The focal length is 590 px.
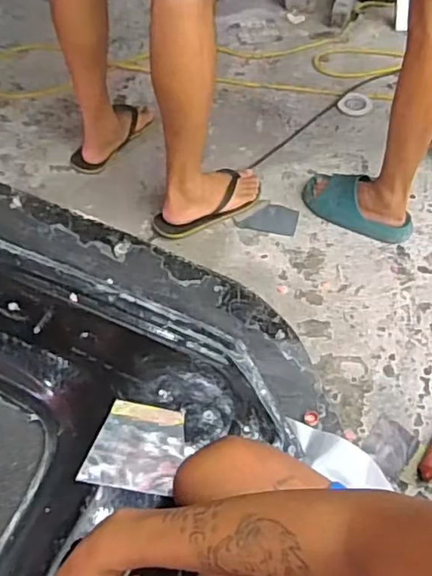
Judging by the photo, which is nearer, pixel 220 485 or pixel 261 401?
pixel 220 485

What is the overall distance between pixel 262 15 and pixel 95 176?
33.36 inches

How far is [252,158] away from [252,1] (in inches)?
30.94

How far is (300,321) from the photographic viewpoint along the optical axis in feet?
3.744

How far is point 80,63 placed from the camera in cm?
128.5

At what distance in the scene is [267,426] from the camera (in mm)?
715

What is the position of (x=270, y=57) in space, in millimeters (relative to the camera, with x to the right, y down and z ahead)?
(166, -650, 1739)

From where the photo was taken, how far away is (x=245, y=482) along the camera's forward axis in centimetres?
54.6

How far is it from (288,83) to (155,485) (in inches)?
51.83

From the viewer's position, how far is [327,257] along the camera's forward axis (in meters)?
1.249

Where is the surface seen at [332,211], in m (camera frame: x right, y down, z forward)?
(0.264, -0.164, 1.301)

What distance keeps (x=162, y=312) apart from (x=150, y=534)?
1.133 feet

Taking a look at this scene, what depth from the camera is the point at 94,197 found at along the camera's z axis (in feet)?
4.649

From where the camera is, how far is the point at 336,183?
133.5 cm

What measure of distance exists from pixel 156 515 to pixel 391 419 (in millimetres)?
627

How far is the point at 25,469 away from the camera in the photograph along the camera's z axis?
66.7cm

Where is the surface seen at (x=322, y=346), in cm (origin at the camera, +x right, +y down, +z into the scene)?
(20.8, 11.5, 110.3)

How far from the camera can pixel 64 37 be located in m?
1.232

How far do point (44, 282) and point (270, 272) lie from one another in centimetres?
56.7

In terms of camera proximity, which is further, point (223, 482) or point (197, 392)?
point (197, 392)
